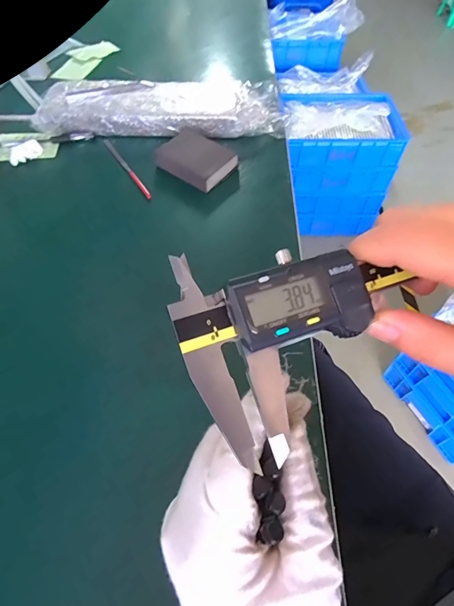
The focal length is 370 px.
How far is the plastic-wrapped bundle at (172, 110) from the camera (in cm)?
58.6
